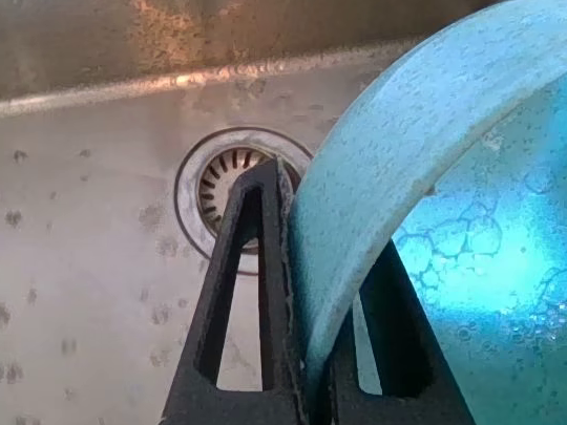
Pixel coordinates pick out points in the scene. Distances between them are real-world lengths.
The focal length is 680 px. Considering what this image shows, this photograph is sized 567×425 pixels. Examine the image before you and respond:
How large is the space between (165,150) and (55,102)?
0.088 m

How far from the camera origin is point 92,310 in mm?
446

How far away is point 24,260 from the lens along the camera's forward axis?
0.445m

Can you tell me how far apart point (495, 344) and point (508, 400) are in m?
0.014

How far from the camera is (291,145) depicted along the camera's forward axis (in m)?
0.524

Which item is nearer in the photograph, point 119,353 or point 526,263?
point 526,263

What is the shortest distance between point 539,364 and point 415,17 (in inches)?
17.20

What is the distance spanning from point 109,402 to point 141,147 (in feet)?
0.597

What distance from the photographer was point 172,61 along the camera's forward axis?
501 mm

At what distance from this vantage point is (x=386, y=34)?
0.565 metres

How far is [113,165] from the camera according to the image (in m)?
0.485

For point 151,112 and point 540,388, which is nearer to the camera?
point 540,388

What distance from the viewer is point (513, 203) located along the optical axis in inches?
6.27

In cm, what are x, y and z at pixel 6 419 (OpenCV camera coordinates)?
(-17.3, 13.0, 41.2)

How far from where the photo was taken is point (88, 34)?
444 millimetres

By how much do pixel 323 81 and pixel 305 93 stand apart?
0.021 meters

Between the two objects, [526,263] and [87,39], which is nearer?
[526,263]

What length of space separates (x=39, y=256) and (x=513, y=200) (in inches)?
14.29

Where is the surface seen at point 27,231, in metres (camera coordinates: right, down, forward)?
(-0.175, 0.013, 0.452)

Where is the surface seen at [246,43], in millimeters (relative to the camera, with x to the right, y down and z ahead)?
(-29, -127, 511)

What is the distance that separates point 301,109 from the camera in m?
0.538
